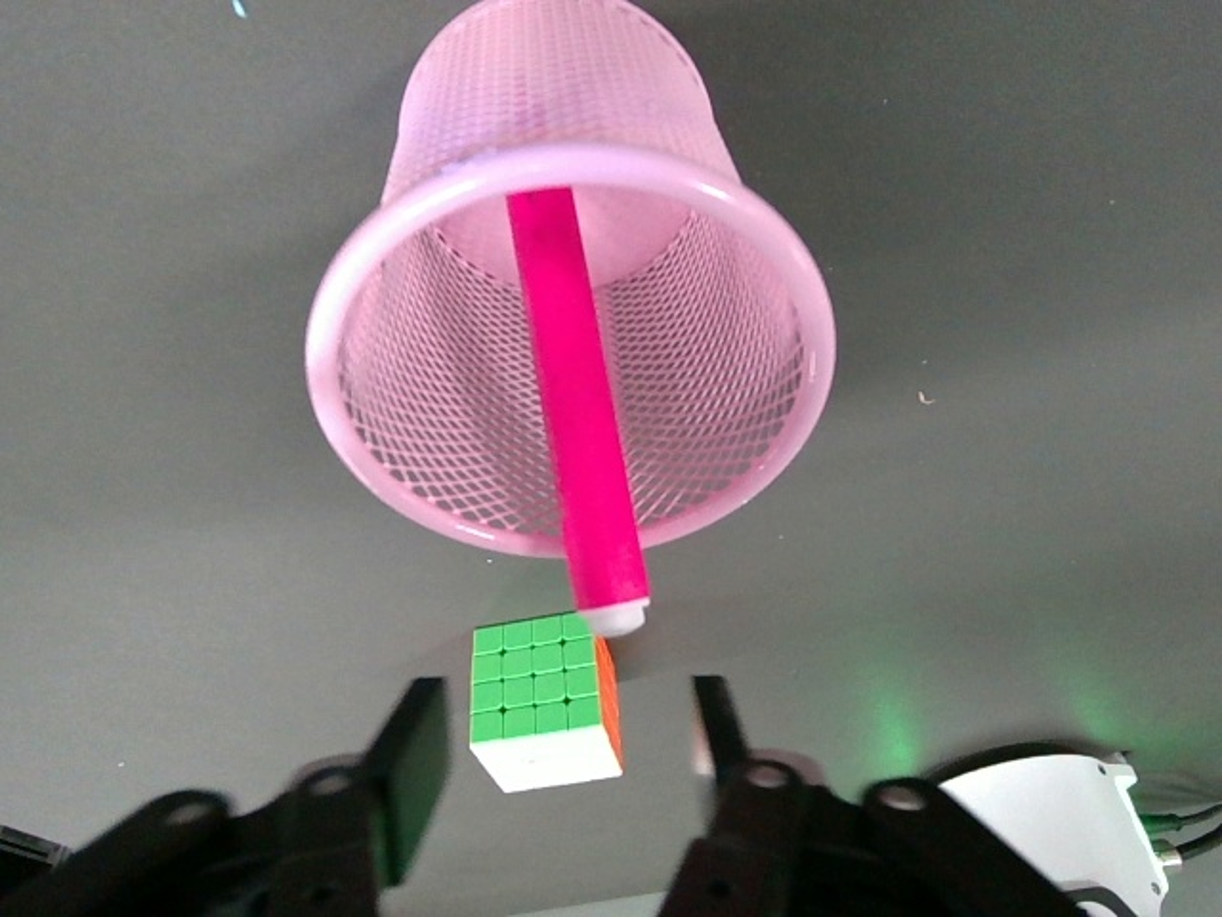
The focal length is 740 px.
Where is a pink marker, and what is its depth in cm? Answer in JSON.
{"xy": [608, 577], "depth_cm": 14.3}
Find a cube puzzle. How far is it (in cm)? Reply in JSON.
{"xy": [545, 698], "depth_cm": 32.9}
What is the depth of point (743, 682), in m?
0.426
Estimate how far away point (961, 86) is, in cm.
19.1
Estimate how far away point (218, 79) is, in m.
0.174
